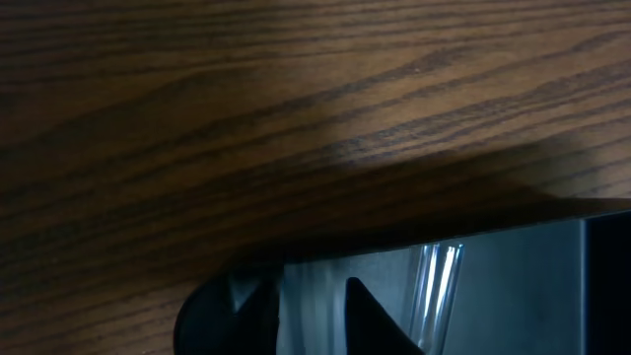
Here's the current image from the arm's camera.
* **distance camera to the tray floor at column 522, row 286:** 14.5 cm.
* **the spot at column 90, row 88 vs the spot at column 557, row 255 closest:** The spot at column 90, row 88.
* **the spot at column 455, row 16 distance from viewpoint:** 13.6 cm.
* **range to the spot at column 187, row 78:** 12.5 cm.
* **distance camera to the spot at column 179, row 204:** 12.9 cm.
